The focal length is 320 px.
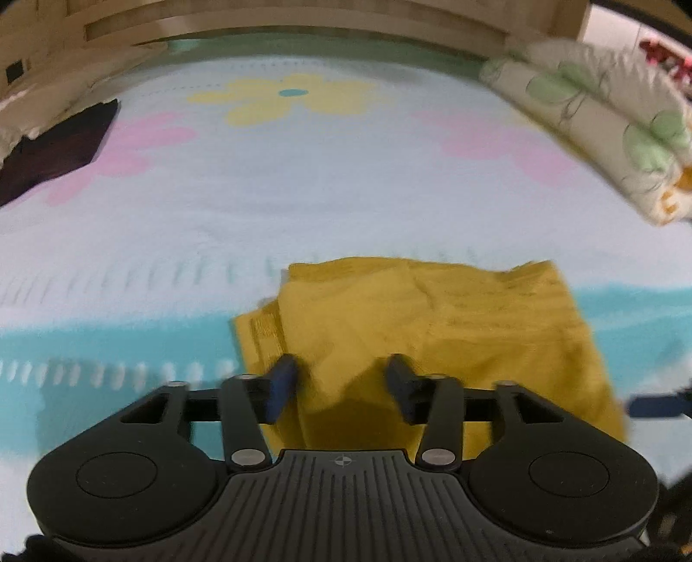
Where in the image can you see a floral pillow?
(606,129)

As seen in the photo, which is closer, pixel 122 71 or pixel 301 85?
pixel 301 85

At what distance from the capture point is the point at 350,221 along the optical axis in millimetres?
249

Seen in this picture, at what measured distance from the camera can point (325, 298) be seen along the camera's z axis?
16.6cm

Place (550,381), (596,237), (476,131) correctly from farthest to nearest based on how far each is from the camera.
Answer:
(476,131) > (596,237) > (550,381)

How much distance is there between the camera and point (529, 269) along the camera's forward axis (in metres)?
0.198

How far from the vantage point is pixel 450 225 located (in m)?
0.264

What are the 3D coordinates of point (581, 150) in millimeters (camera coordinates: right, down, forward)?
(480, -292, 477)

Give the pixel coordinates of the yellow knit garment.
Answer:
(432, 327)

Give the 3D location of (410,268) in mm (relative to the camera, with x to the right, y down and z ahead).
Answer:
(39, -15, 192)

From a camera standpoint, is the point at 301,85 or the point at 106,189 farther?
the point at 301,85

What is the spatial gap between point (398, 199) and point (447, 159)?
123mm

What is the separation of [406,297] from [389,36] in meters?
1.068

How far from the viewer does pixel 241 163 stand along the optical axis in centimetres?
29.0

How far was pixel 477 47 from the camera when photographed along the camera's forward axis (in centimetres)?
83.3

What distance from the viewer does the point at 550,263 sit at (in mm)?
195

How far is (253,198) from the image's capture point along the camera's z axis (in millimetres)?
255

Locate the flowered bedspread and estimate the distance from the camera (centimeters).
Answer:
[302,195], 26.5 centimeters

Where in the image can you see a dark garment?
[51,151]

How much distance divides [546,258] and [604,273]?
0.087 meters

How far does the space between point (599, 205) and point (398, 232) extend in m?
0.364
